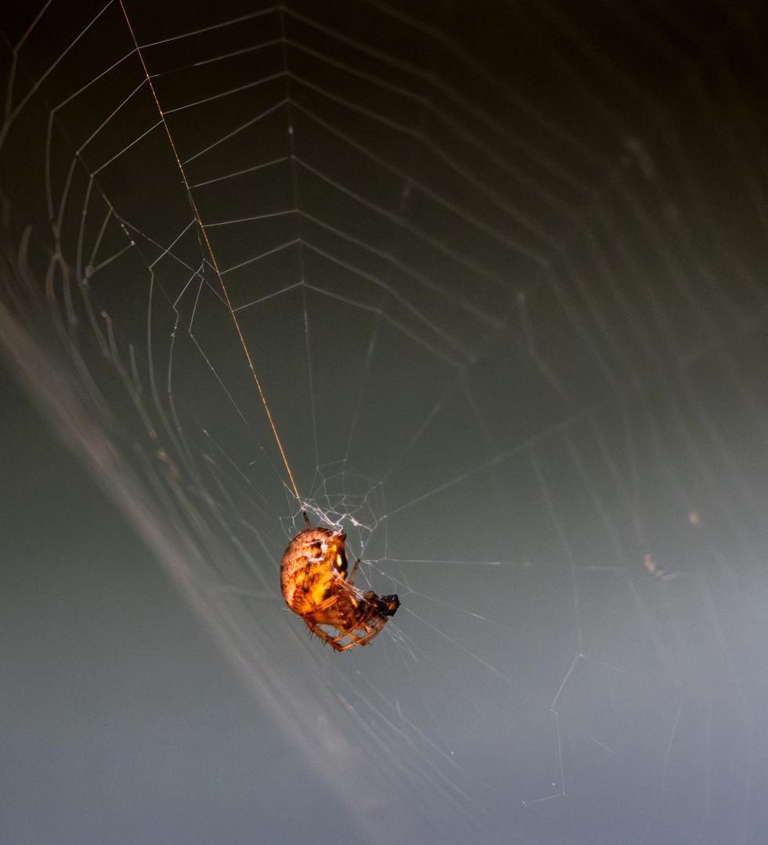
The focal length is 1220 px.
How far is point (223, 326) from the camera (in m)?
0.119
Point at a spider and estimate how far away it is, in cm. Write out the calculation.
Location: (330, 590)
Endpoints: (291, 540), (369, 641)
Apparent size = sqrt((369 - 291)^2 + (641 - 540)^2) = 128 px
True size ≈ 1.1 cm
Depth = focal length * true size / apparent size = 1220 * 1.1 / 128 = 10.5 cm
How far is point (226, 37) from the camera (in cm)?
10.2
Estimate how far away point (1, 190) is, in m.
0.106
